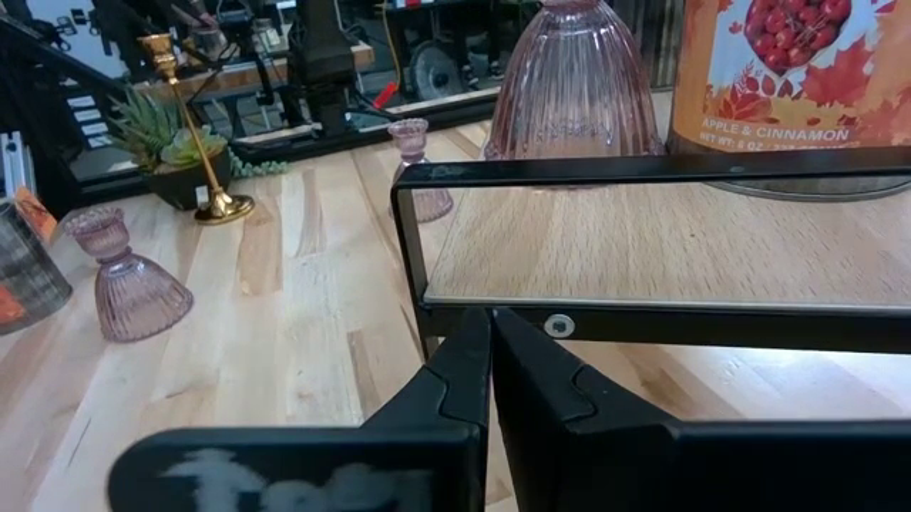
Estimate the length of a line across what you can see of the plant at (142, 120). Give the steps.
Actual size ≈ 7.2 cm
Endpoints: (125, 150), (155, 99)
Size in the image = √((155 - 125)² + (150 - 99)²) = 59 px
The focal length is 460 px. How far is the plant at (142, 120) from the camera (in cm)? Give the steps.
Depth = focal length · actual size / size in the image = 460 · 7.2 / 59 = 56.1 cm
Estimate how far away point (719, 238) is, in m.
0.125
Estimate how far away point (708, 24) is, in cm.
13.5
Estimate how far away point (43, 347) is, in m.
0.361
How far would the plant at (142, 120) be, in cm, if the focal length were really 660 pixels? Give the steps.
Depth = focal length · actual size / size in the image = 660 · 7.2 / 59 = 80.5 cm
